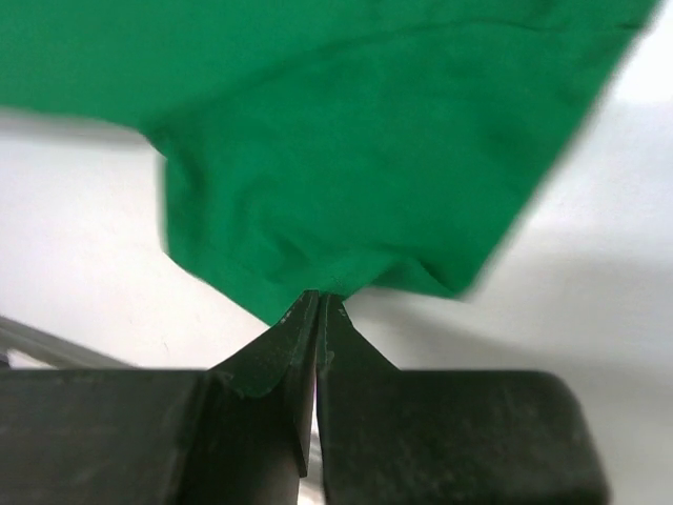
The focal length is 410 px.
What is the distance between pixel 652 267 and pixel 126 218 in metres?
0.28

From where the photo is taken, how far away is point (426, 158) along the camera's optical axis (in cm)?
17.0

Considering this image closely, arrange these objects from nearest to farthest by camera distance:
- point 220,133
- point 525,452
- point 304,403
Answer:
point 525,452
point 304,403
point 220,133

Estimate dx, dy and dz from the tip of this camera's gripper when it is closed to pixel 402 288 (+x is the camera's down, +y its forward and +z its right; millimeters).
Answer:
(-3, 35, 35)

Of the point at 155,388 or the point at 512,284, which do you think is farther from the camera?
the point at 512,284

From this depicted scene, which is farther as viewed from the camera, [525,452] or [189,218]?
[189,218]

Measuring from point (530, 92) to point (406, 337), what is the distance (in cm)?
11.1

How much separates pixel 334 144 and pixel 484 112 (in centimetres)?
6.8

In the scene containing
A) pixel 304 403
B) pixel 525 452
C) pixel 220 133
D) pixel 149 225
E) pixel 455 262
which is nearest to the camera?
pixel 525 452

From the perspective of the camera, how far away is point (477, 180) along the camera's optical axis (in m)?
0.16

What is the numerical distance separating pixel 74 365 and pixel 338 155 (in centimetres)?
31.6

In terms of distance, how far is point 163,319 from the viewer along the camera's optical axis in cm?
27.7

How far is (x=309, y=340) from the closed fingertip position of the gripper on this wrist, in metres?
0.04

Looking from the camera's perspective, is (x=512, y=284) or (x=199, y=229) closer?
(x=512, y=284)

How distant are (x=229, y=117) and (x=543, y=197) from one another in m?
0.16

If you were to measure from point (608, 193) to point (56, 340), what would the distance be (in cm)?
42.1

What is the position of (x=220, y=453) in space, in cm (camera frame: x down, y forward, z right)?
(2.2, 4.5, -1.3)

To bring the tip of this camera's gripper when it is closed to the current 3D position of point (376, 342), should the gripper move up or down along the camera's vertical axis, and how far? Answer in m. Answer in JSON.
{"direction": "down", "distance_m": 0.023}

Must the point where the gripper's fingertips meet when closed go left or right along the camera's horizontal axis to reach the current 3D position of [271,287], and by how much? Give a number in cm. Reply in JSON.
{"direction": "left", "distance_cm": 2.9}

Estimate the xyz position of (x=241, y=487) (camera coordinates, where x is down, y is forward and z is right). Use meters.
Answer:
(0.031, 0.054, -0.013)

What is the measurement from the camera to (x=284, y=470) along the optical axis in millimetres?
73

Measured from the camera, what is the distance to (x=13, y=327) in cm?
40.4

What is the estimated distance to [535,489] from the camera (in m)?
0.03

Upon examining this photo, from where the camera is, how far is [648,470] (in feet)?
0.49

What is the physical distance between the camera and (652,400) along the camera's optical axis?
14.4 centimetres

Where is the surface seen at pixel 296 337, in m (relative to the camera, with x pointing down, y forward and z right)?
(0.019, 0.101, -0.010)

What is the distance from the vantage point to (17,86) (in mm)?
290
